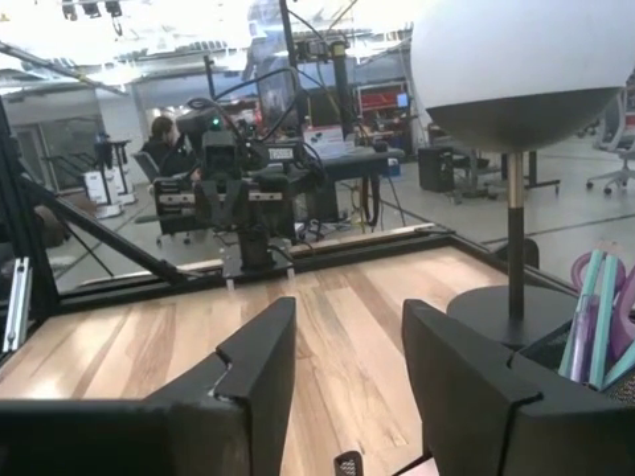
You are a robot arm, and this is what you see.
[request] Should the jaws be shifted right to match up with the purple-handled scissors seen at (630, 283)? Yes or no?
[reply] yes
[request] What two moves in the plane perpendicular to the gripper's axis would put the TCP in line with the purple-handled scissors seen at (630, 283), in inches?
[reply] 8.1 inches right / 2.8 inches down
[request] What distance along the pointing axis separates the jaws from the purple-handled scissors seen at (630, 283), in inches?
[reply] about 6.4 inches
